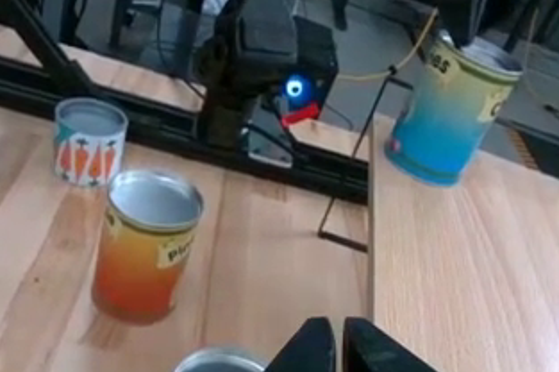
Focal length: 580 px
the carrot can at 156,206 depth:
399 mm
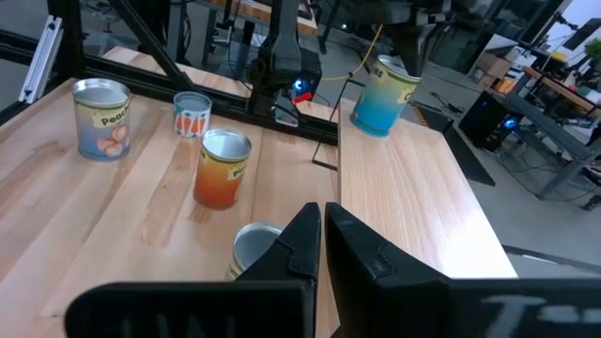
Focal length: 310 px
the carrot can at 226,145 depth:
404 mm
